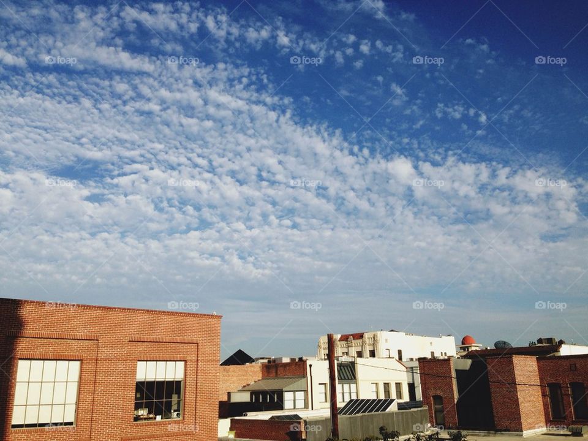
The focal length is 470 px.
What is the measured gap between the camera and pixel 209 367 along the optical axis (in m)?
24.1

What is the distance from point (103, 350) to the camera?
20.6 m

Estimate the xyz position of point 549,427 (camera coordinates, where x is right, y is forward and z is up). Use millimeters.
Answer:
(20853, 38656, -16857)

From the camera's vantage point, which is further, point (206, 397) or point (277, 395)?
point (277, 395)

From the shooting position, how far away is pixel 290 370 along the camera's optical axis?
47.0 meters

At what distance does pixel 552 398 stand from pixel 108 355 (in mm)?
35634

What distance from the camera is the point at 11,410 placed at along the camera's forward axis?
708 inches

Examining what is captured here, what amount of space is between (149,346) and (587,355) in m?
34.1

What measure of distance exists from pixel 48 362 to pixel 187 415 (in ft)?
22.9

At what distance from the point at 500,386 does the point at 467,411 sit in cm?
388

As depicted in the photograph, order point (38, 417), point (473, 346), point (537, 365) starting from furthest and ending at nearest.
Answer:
point (473, 346), point (537, 365), point (38, 417)

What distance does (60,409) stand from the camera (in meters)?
19.2

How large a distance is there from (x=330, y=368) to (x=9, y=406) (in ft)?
50.8

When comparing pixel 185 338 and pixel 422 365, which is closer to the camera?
pixel 185 338

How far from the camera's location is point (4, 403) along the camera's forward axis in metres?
17.9

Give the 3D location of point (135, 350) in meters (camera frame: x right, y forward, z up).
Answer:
(-7.24, 21.67, -5.92)

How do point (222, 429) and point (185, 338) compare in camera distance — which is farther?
point (222, 429)

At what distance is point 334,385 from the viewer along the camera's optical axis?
26609 mm

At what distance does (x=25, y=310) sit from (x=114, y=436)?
257 inches

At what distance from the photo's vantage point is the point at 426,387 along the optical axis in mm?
41906

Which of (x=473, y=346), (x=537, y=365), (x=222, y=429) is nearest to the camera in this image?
(x=222, y=429)

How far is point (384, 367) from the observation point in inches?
1949

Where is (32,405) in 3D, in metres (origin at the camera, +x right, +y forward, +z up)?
(-10.24, 18.58, -7.24)
